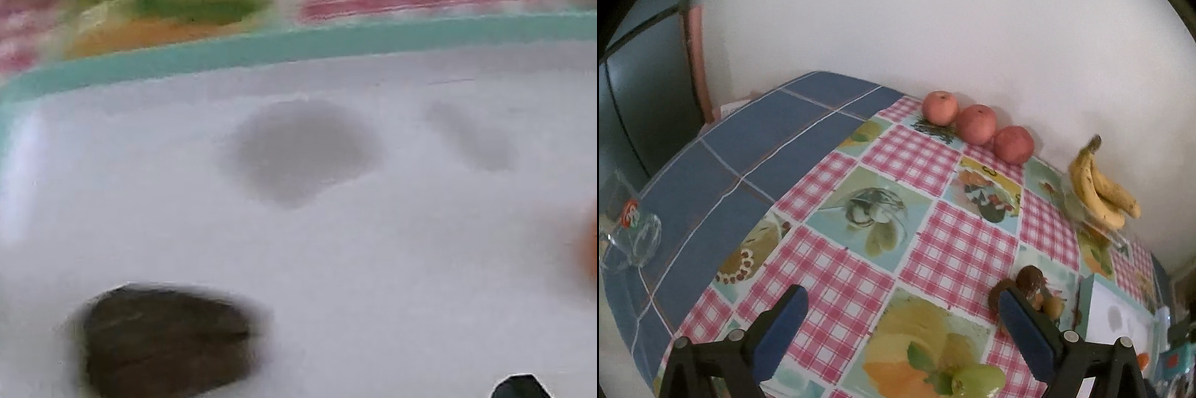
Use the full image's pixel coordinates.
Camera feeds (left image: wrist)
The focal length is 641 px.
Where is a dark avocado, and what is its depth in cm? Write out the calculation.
Pixel: (168, 348)
Edge pixels: (77, 346), (256, 355)
Apparent size = √((256 - 77)² + (355 - 346)²) = 179 px
True size ≈ 5.0 cm
Depth = focal length · true size / apparent size = 641 · 5.0 / 179 = 17.9 cm
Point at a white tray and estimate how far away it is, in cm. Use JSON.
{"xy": [346, 40], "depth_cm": 23.0}
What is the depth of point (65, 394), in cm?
19.4
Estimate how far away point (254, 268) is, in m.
0.210
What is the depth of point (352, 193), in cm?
22.1
